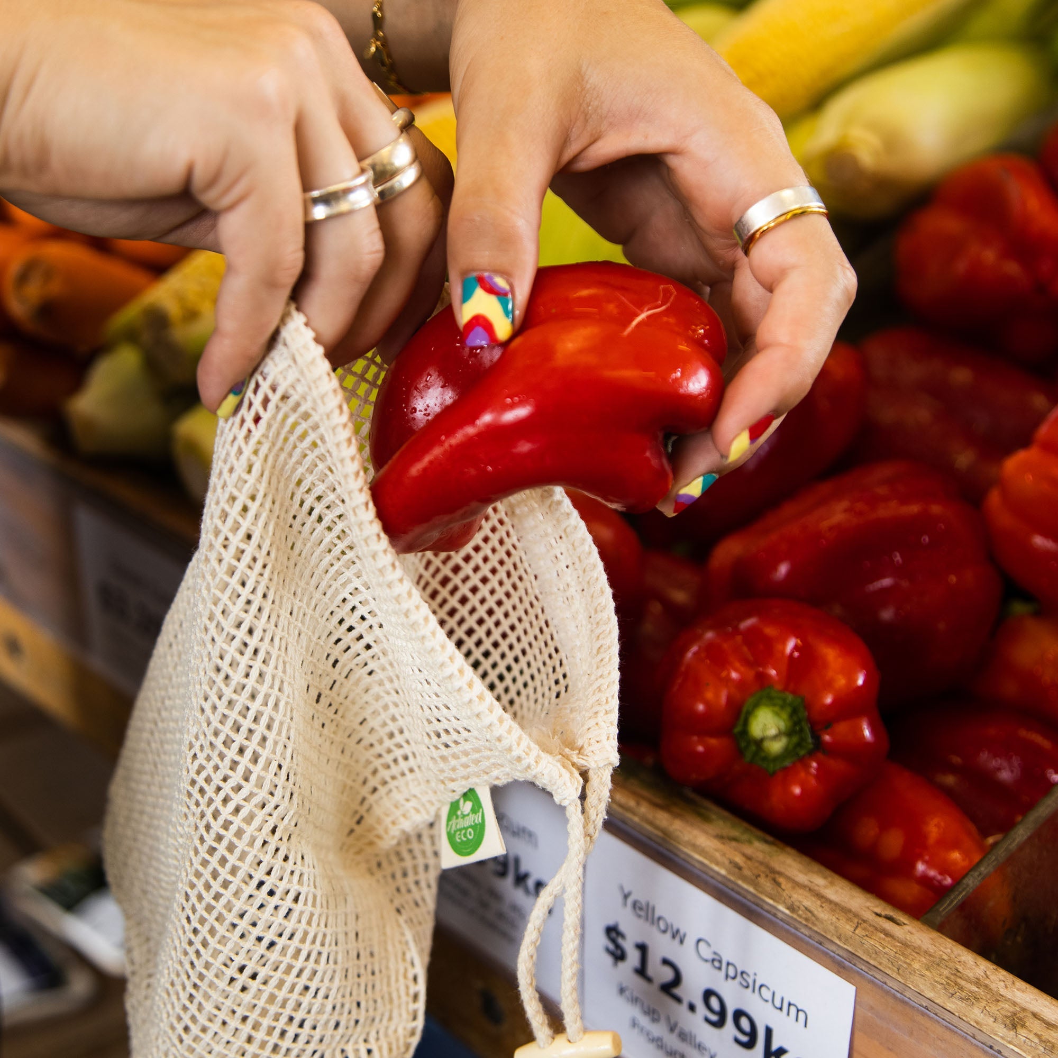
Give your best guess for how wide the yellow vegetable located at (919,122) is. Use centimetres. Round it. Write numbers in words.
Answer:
Five centimetres
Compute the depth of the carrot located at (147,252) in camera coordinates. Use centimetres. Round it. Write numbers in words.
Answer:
Seventy-seven centimetres
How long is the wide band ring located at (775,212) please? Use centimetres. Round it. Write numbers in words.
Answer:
Two centimetres
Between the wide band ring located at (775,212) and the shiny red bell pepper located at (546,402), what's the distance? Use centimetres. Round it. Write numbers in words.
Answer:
Seven centimetres
